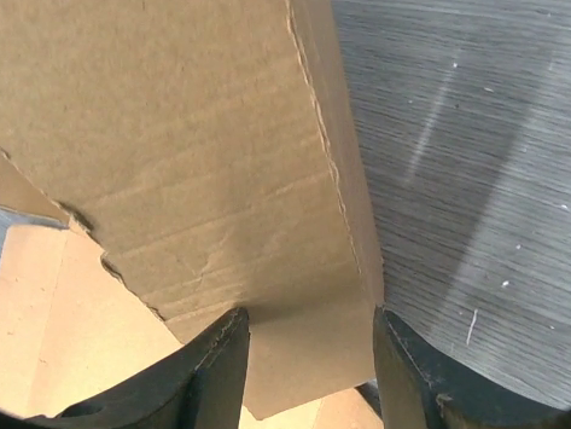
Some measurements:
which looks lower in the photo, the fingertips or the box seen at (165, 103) The fingertips.
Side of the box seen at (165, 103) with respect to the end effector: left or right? Left.
